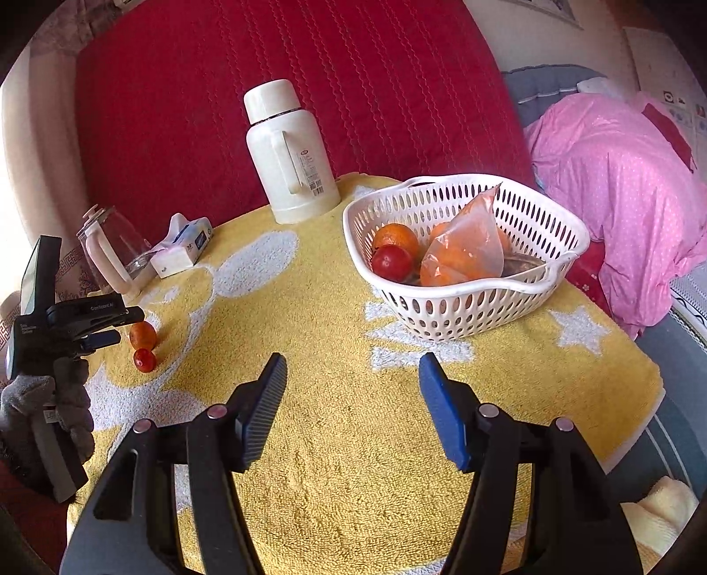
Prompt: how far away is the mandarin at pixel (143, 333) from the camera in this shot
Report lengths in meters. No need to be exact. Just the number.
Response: 0.25

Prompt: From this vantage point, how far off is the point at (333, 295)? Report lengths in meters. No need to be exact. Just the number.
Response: 0.26

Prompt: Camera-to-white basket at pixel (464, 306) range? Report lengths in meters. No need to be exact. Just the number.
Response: 0.13

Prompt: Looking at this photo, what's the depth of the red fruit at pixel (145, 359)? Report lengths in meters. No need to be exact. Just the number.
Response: 0.23

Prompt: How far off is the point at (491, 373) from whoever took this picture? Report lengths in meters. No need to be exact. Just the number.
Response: 0.15

